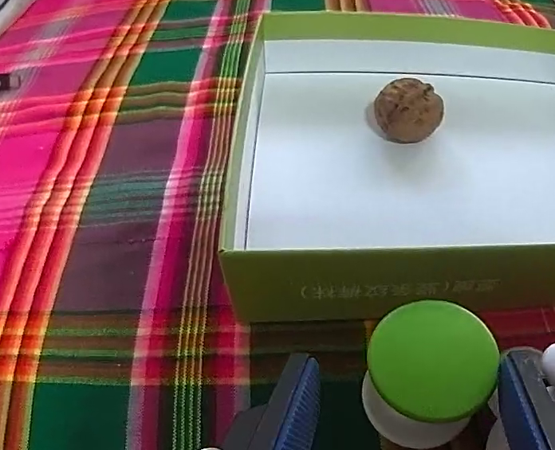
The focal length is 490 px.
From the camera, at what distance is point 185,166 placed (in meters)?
0.21

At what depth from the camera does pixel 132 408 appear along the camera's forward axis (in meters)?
0.14

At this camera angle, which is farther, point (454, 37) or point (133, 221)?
point (454, 37)

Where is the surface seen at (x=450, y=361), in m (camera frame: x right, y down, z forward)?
(0.039, 0.032, 0.104)

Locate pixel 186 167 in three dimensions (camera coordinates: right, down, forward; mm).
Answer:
(-39, -24, 207)

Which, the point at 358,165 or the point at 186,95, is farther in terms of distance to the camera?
the point at 186,95

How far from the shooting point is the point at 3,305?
0.548 feet

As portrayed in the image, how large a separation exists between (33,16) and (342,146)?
309mm

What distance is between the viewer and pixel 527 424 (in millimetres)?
80

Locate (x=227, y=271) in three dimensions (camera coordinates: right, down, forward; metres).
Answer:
(-0.014, 0.012, 0.134)

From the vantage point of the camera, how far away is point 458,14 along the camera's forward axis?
0.30 m

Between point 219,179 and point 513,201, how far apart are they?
11.9 centimetres

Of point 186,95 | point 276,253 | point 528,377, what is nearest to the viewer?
point 528,377

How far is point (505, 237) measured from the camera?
0.17m

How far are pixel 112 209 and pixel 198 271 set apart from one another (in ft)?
0.17

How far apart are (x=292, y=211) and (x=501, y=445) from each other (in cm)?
11.0

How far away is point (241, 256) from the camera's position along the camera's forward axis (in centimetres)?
12.8

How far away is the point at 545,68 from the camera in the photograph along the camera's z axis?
8.94 inches

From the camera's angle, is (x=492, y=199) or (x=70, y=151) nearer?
(x=492, y=199)

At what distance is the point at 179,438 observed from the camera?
0.436 feet

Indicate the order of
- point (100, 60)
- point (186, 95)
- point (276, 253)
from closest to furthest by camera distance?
1. point (276, 253)
2. point (186, 95)
3. point (100, 60)

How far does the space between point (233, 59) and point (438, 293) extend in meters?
0.18
